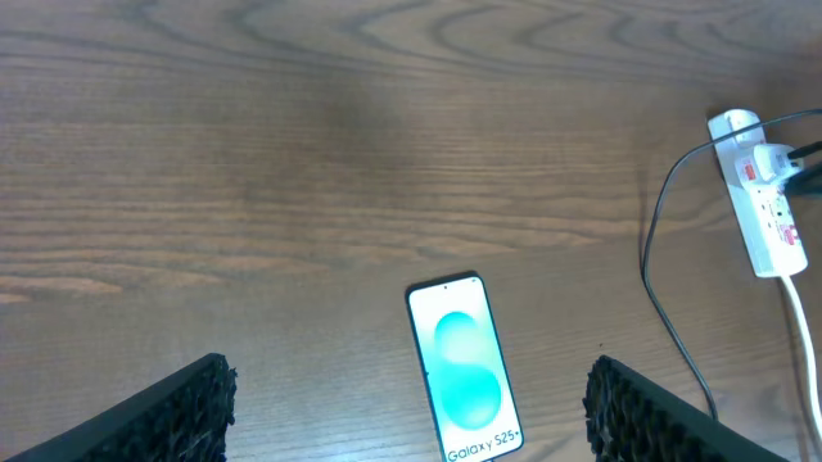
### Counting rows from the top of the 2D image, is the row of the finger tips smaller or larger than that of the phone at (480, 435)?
The row number is smaller for the finger tips.

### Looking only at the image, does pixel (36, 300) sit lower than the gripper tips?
No.

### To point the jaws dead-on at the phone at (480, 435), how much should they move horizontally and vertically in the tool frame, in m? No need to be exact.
It's 0.06 metres to the right and 0.25 metres down in the gripper's frame.

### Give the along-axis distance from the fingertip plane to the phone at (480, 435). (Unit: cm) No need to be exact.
Roughly 17 centimetres.

